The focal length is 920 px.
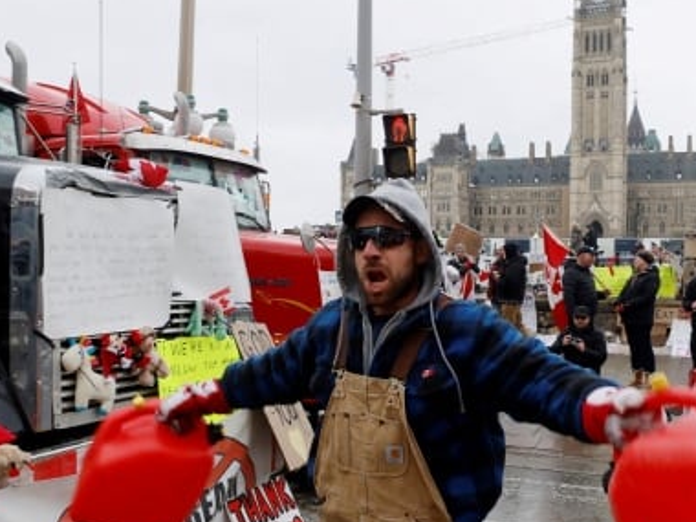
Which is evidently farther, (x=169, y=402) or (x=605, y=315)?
(x=605, y=315)

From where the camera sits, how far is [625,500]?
6.83 ft

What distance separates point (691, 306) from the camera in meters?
12.3

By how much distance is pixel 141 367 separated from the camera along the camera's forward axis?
4.20m

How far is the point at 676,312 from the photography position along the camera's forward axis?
21.5 m

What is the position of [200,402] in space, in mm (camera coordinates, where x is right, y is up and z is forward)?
(-450, -429, 2769)

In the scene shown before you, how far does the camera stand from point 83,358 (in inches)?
149

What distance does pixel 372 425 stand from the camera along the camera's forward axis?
258 centimetres

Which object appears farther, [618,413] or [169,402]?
[169,402]

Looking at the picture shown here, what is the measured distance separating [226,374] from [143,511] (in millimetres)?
483

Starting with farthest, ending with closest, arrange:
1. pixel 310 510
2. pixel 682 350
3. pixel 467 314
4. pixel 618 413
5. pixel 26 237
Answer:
pixel 682 350 → pixel 310 510 → pixel 26 237 → pixel 467 314 → pixel 618 413

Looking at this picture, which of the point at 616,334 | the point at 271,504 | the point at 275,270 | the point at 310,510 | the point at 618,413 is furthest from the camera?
the point at 616,334

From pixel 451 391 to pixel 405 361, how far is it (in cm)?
16

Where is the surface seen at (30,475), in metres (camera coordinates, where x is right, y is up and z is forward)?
(-1.19, -0.80, 3.35)

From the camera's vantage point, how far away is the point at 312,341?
2870 millimetres

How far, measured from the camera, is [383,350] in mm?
2651

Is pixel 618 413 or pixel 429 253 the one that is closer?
pixel 618 413

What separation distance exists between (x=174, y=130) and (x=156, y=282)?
539 centimetres

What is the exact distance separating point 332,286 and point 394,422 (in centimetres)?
560

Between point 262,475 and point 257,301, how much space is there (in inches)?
114

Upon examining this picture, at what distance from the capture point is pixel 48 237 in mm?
3658

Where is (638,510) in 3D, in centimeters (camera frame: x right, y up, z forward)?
(62, -53, 205)

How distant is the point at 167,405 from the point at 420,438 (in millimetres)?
758
